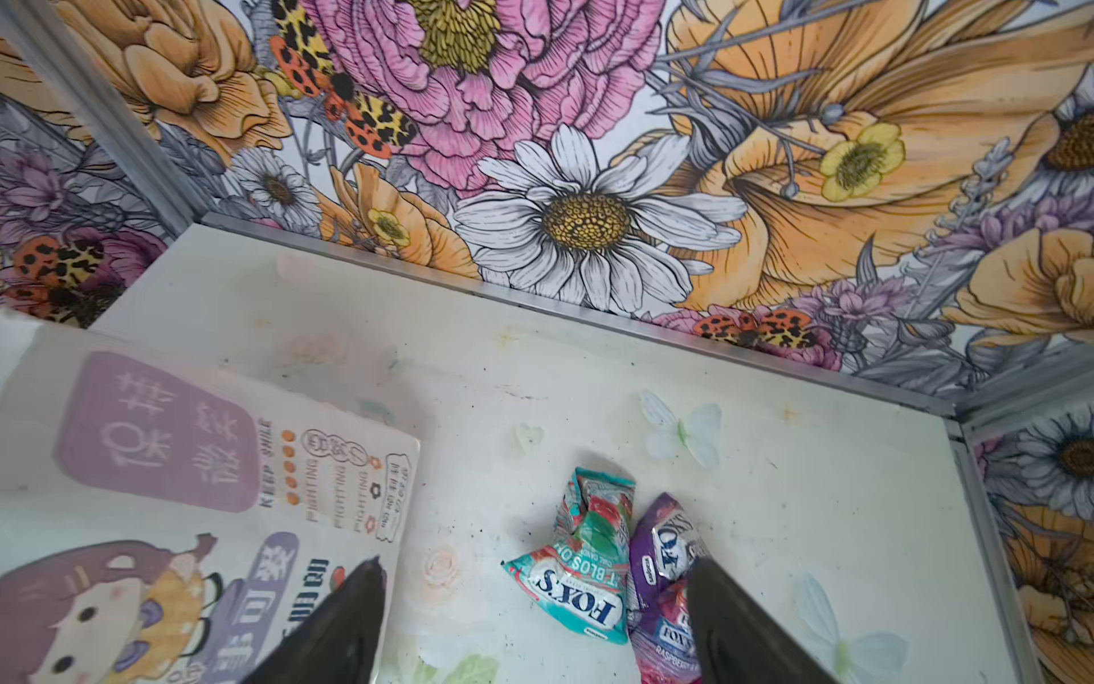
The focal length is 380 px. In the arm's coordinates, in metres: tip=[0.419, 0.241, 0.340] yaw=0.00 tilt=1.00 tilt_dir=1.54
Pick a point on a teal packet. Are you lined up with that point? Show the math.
Teal packet: pixel (571, 575)
Where the gripper would land if it went straight down: (519, 600)
Error right in the image ≈ 0.044 m
Error up in the image ≈ 0.016 m
Image right, in the arm's axes = (cos(yaw), sin(yaw)) = (cos(0.00), sin(0.00)) = (1.000, 0.000)
Image up, in the arm's axes = (-sin(yaw), cos(yaw)) = (0.000, 1.000)
Move = error right × image right + error up × image up = 0.044 × (1.000, 0.000) + 0.016 × (0.000, 1.000) = (0.044, 0.016) m
New position = tip + move = (0.419, 0.241) + (0.044, 0.016) = (0.463, 0.257) m
Distance to move = √(0.044² + 0.016²) = 0.047 m
Lined up (within 0.02 m)? 0.047 ≥ 0.02, so no
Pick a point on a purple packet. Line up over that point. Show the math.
Purple packet: pixel (666, 545)
Where the gripper would land if it went straight down: (519, 600)
Error right in the image ≈ 0.136 m
Error up in the image ≈ 0.039 m
Image right, in the arm's axes = (cos(yaw), sin(yaw)) = (cos(0.00), sin(0.00)) = (1.000, 0.000)
Image up, in the arm's axes = (-sin(yaw), cos(yaw)) = (0.000, 1.000)
Move = error right × image right + error up × image up = 0.136 × (1.000, 0.000) + 0.039 × (0.000, 1.000) = (0.136, 0.039) m
New position = tip + move = (0.419, 0.241) + (0.136, 0.039) = (0.555, 0.280) m
Distance to move = √(0.136² + 0.039²) = 0.141 m
Lined up to begin with (within 0.02 m)? 0.141 ≥ 0.02, so no
